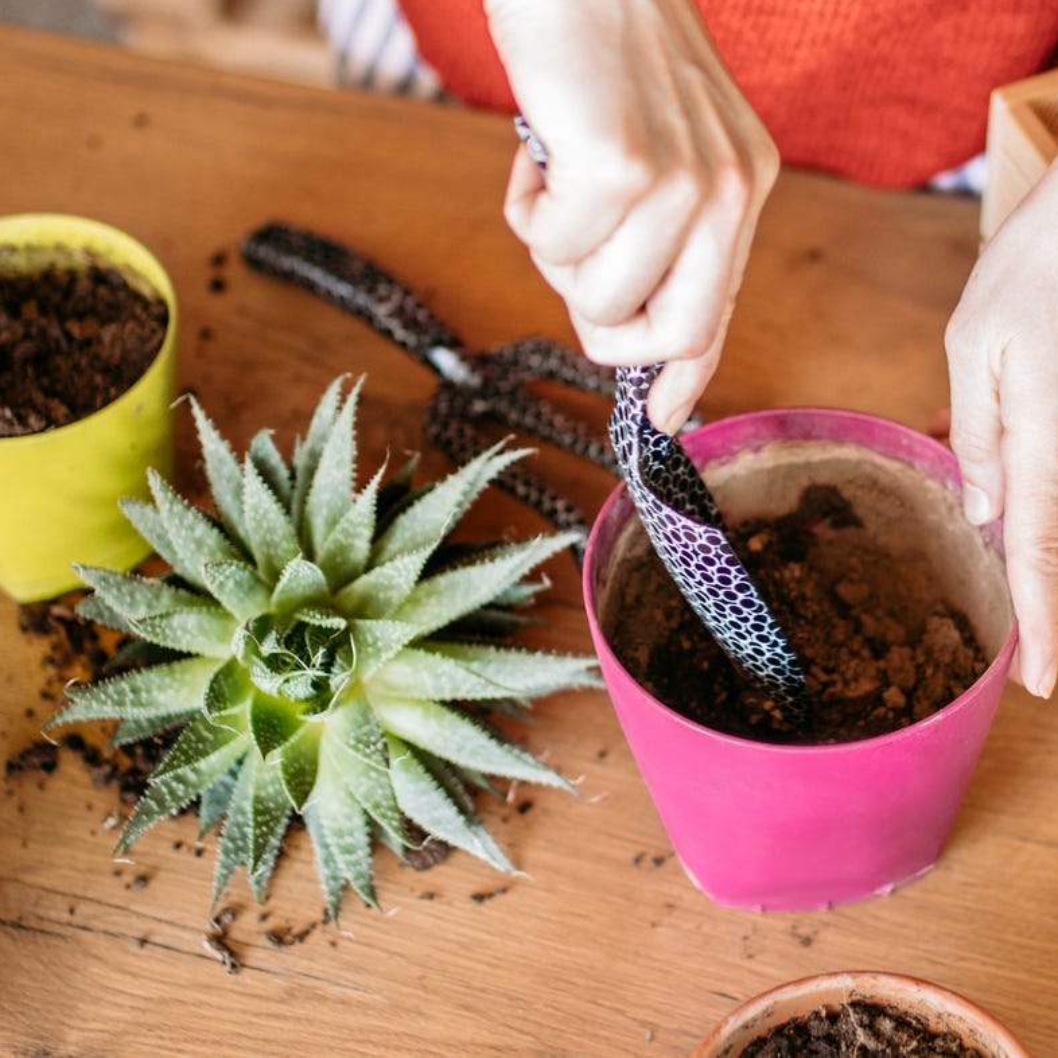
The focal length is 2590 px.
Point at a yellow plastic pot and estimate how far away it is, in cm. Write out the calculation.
Location: (59, 462)
Edges: (0, 217), (65, 591)
Apparent span = sqrt((65 - 0)^2 + (591 - 217)^2) = 380 px
Real span: about 12.3 cm
Distance = focal length * real span / apparent span = 2590 * 12.3 / 380 = 83.8 cm
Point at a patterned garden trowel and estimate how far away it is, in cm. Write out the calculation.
Location: (691, 528)
Edges: (513, 123), (793, 722)
Apparent span = sqrt((793 - 513)^2 + (722 - 123)^2) = 661 px
Real span: about 19.0 cm
Distance = focal length * real span / apparent span = 2590 * 19.0 / 661 = 74.4 cm
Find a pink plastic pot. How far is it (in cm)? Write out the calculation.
Location: (847, 782)
Edges: (790, 907), (841, 411)
Apparent span = sqrt((841 - 790)^2 + (907 - 411)^2) = 499 px
Real span: about 14.8 cm
Distance = focal length * real span / apparent span = 2590 * 14.8 / 499 = 76.8 cm
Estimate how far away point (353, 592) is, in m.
0.797
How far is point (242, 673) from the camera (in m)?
0.792
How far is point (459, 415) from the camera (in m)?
0.909
